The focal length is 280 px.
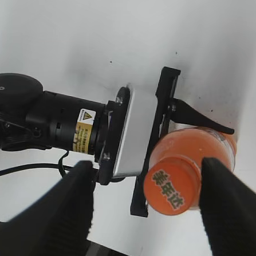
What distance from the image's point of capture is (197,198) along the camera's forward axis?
151 millimetres

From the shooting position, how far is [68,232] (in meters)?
0.09

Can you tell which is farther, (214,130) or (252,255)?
(214,130)

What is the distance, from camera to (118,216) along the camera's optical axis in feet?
1.37

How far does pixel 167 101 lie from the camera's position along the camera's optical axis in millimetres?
289

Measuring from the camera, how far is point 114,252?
1.397ft

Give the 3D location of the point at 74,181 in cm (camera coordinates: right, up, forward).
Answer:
(-1.8, -1.8, 9.9)

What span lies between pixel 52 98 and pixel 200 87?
0.657 feet

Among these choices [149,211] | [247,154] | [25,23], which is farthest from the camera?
[25,23]

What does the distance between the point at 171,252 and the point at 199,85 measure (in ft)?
0.77

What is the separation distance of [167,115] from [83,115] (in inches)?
3.34

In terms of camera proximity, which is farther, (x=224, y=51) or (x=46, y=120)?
(x=224, y=51)

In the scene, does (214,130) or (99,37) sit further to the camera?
(99,37)

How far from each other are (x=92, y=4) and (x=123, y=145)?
30.1 centimetres

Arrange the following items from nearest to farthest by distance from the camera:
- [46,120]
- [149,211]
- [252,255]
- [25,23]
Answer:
[252,255] < [46,120] < [149,211] < [25,23]

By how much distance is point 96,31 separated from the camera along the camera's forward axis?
430mm

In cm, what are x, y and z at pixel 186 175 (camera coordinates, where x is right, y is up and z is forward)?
(3.1, -2.6, 14.9)

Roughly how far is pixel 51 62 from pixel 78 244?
39.7 cm

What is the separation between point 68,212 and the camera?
0.09 meters

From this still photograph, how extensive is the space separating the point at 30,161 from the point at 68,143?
206 mm

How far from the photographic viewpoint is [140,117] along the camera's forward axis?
0.701ft

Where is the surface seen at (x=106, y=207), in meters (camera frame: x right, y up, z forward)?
(-0.031, -0.118, 0.424)

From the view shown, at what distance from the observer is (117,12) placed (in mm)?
419
